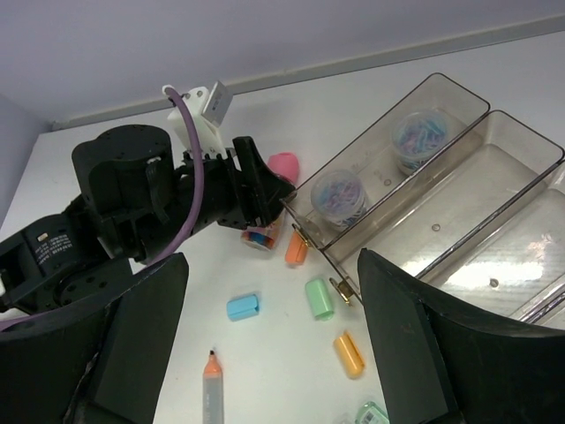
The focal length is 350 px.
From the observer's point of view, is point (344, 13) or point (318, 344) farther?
point (344, 13)

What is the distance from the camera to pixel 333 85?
50.8 centimetres

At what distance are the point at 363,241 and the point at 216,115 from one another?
21.3cm

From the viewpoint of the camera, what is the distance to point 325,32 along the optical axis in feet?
1.641

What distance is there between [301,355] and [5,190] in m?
0.759

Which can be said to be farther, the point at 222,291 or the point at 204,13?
the point at 204,13

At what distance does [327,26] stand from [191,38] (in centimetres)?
21.4

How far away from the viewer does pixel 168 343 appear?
125 millimetres

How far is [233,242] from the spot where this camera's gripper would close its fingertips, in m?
0.332

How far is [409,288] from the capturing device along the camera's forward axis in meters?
0.098

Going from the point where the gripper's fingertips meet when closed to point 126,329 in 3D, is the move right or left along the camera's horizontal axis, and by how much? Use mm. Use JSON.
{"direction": "left", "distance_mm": 37}

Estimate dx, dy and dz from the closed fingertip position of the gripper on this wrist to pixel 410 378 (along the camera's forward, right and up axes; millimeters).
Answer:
(-59, 38, -23)

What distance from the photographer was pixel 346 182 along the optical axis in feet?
1.251

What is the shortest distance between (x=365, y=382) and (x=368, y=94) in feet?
1.179

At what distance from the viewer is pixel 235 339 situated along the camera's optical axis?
423 mm

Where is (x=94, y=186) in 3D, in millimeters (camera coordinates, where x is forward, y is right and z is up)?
(256, -141, 21)

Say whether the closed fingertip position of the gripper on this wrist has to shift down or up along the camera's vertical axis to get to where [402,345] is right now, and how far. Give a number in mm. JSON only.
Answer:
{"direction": "down", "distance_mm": 17}

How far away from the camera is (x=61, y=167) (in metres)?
0.708

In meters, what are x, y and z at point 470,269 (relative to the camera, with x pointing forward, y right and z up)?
(0.351, 0.189, -0.056)

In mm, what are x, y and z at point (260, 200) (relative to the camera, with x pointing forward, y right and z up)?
(365, -24, 14)

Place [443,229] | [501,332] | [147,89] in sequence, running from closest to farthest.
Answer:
[501,332] → [443,229] → [147,89]

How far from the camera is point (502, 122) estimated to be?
345 millimetres

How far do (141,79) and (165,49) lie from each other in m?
0.106

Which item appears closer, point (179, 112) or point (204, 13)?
point (179, 112)

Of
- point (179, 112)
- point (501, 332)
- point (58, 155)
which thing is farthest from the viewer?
point (58, 155)

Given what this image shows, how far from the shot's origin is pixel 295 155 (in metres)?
0.452
